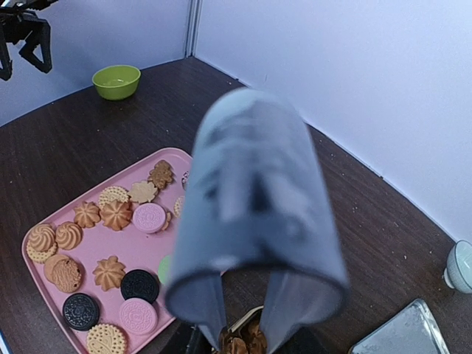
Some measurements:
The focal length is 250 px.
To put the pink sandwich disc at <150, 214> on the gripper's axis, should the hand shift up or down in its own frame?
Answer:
down
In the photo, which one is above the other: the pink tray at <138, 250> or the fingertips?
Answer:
the pink tray at <138, 250>
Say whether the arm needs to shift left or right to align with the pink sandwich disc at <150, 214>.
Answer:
left
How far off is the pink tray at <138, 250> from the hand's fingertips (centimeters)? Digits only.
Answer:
24.7
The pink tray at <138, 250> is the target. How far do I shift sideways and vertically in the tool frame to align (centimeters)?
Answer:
left 13.3 / down 12.1
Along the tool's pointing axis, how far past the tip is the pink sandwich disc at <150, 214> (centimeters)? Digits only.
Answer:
20.6
